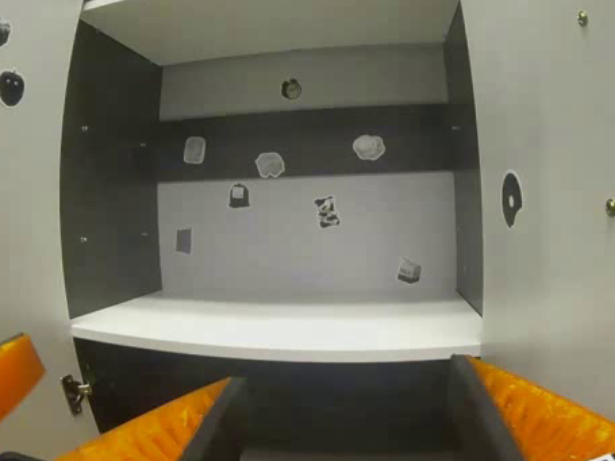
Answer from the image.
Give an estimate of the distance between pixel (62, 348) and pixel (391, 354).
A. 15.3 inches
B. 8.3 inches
A. 15.3 inches
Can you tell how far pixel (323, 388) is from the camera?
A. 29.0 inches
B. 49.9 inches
A. 29.0 inches
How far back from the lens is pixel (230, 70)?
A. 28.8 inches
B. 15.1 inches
A. 28.8 inches
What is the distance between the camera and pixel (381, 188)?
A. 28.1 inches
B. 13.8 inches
A. 28.1 inches
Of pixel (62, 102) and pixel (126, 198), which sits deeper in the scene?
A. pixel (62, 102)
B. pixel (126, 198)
B. pixel (126, 198)
